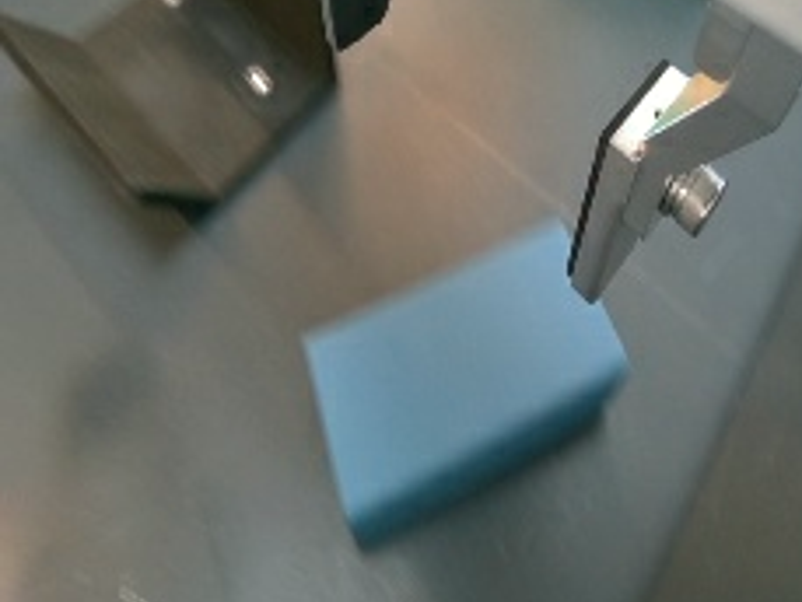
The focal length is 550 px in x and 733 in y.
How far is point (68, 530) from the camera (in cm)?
18.8
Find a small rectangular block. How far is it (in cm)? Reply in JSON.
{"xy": [443, 386], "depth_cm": 17.9}
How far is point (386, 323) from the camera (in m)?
0.189
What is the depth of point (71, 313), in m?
0.223
